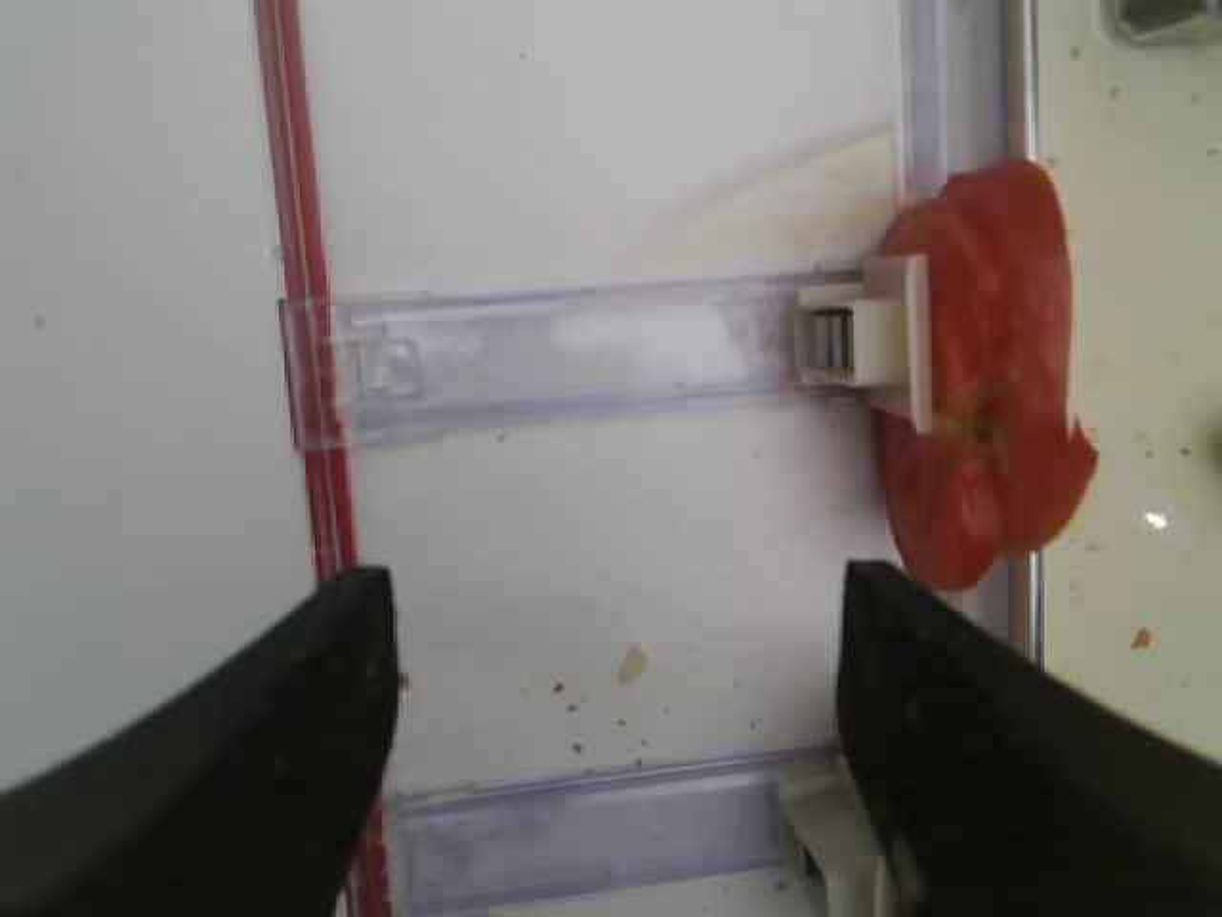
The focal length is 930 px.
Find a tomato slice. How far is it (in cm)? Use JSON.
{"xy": [990, 486], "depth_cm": 21.1}
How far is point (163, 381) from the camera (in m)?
0.242
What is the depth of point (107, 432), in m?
0.242
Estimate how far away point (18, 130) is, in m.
0.231
